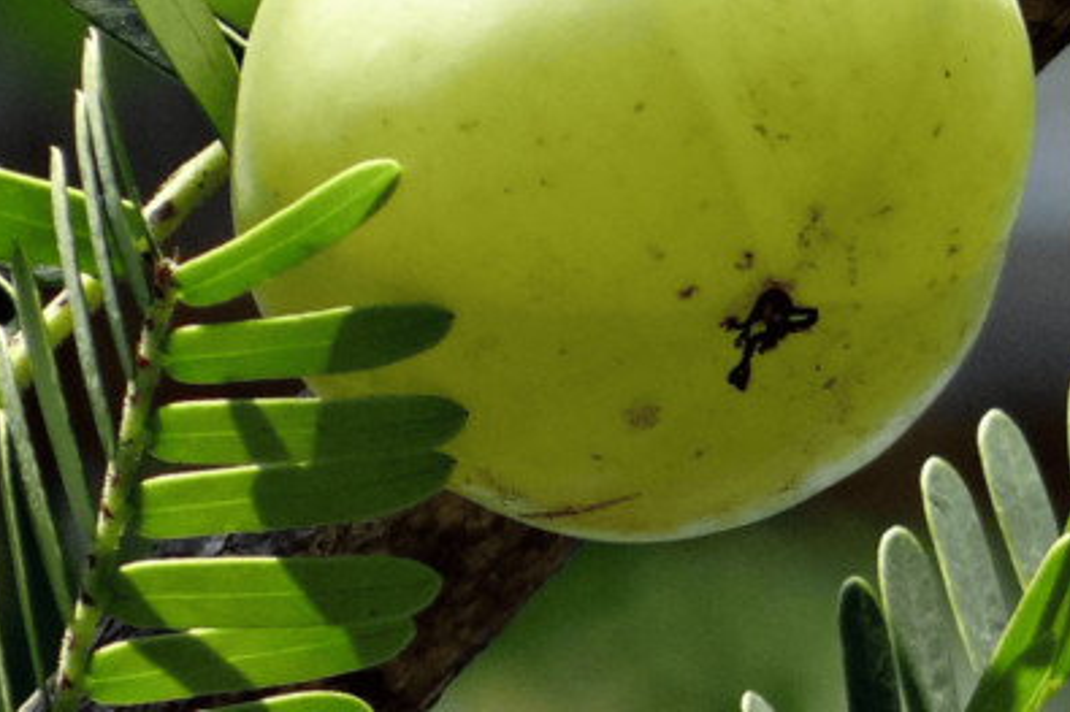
> Along whichever side is longest, how long is the green leaflet seen at (269, 591) (millimetres)?
~13 millimeters
> Taking depth into account, what's the distance between the green leaflet seen at (269, 591) and the pale green fruit seen at (654, 136) (millimetres)?
~25 millimeters
> How far should the jaws open to grab the green leaflet seen at (269, 591) (millimetres)?
~3 millimeters
> Quick one: depth of the green leaflet seen at (269, 591) (millimetres)?
~89 millimeters
> Tell me the distance from the viewpoint to the pale green fruit. (in millimetres)
~85 millimeters
